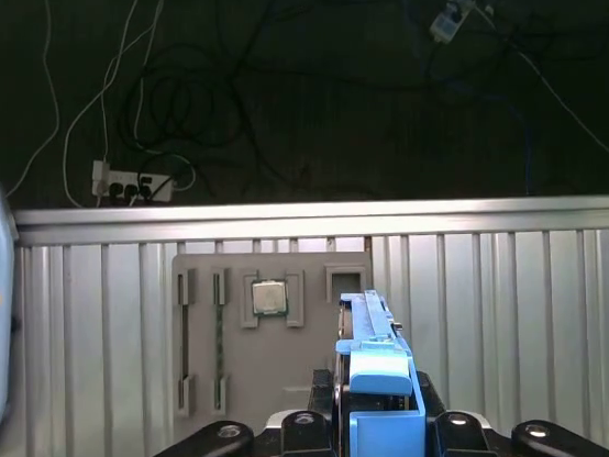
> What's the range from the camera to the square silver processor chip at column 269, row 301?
about 44.3cm
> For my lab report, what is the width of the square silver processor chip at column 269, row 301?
about 3.5cm
